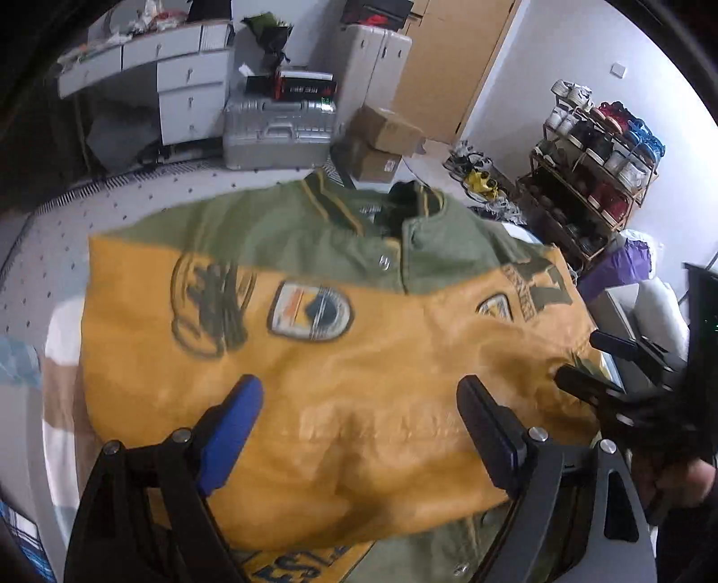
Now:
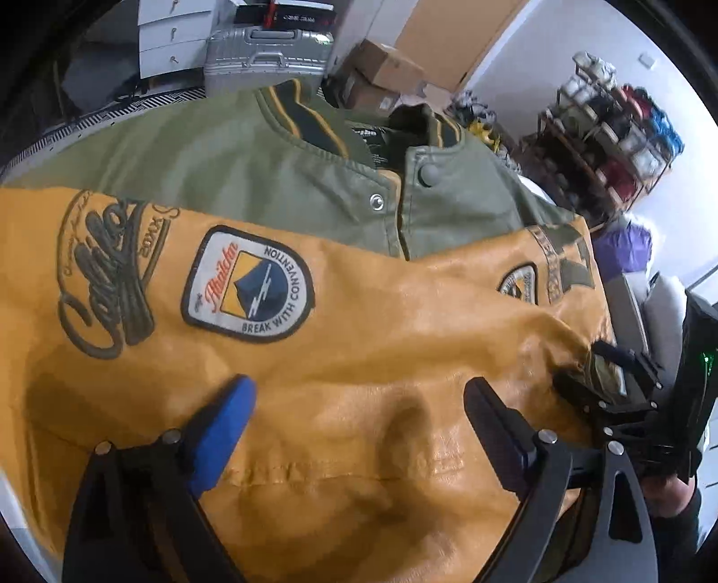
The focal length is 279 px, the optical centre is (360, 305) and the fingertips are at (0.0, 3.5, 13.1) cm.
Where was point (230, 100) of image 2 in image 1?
[275, 192]
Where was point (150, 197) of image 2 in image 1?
[234, 258]
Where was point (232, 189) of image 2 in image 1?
[289, 255]
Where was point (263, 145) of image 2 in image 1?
[305, 227]
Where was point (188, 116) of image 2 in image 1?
[247, 204]
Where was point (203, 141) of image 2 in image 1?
[263, 222]
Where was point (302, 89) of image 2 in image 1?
[324, 180]
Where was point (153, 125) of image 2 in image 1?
[221, 209]
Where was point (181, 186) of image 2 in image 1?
[254, 252]
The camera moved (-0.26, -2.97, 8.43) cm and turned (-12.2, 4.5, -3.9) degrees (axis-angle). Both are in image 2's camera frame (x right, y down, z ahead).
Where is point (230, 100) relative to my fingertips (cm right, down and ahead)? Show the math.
Same point in image 1: (275, 192)
Lens distortion: too large to triangulate
Depth by eye ≈ 15.5 cm
Right of the camera ≈ -10.1 cm
Down from the camera ≈ -16.0 cm
Offset = (right, down, depth) − fingertips = (-10.1, -16.0, 15.5) − (0.0, 3.5, 13.1) = (-10.1, -19.5, 2.4) cm
Between the fingers? no
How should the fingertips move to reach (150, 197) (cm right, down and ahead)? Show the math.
Same point in image 1: (234, 258)
Lens distortion: too large to triangulate
Depth by eye ≈ 11.9 cm
Right of the camera ≈ -12.3 cm
Down from the camera ≈ -6.3 cm
Offset = (right, down, depth) − fingertips = (-12.3, -6.3, 11.9) − (0.0, 3.5, 13.1) = (-12.3, -9.8, -1.2) cm
Between the fingers? no
